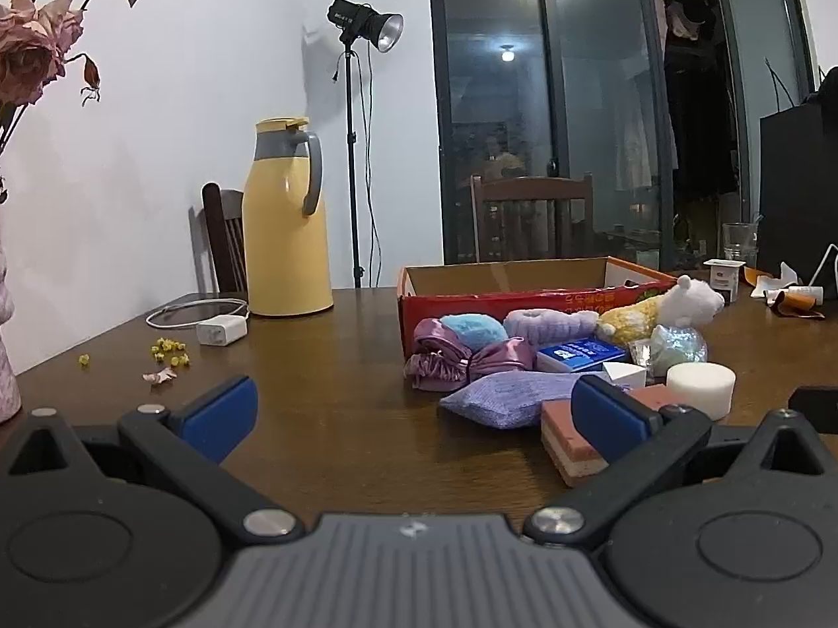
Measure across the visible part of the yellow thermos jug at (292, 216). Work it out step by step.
True span ≈ 13.1 cm
Edge pixels: (242, 220), (324, 214)
Span in pixels = sqrt((324 - 242)^2 + (220 - 214)^2) = 82 px
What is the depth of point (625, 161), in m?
2.342
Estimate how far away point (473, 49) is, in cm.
227.2
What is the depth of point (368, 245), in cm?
222.2
